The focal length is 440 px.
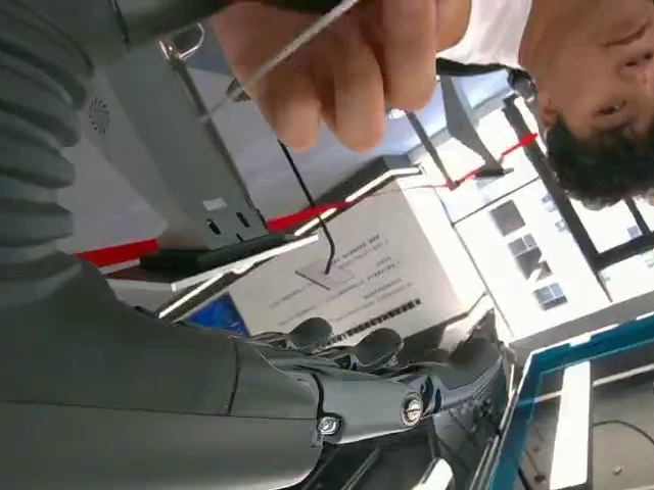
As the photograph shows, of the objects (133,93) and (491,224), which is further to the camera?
(491,224)

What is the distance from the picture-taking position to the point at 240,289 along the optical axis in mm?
5796

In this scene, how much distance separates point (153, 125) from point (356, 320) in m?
4.325

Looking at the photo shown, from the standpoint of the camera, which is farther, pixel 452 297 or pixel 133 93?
pixel 452 297

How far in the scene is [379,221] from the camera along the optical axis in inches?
200.06

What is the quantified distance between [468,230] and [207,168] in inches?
170.75

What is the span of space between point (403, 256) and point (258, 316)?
204.3 cm

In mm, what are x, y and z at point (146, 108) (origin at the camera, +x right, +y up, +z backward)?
(-458, 349, -1175)

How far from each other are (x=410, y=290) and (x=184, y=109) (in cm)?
407.0

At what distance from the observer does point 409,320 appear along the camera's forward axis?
501.5 centimetres

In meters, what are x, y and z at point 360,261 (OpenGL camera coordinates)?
(0.399, -0.198, -5.168)

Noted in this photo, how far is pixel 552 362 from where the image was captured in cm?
338.6

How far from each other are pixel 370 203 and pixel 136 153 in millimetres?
4103

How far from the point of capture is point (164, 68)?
1273 millimetres

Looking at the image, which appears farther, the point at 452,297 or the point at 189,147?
the point at 452,297

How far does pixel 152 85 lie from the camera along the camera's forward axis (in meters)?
1.227

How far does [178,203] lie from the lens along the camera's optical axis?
3.572ft

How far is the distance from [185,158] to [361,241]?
4058 millimetres

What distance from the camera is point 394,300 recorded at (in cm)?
505.5

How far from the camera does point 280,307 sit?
18.389 ft

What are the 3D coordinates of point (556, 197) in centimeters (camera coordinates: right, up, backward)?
(244.1, 50.7, -449.1)
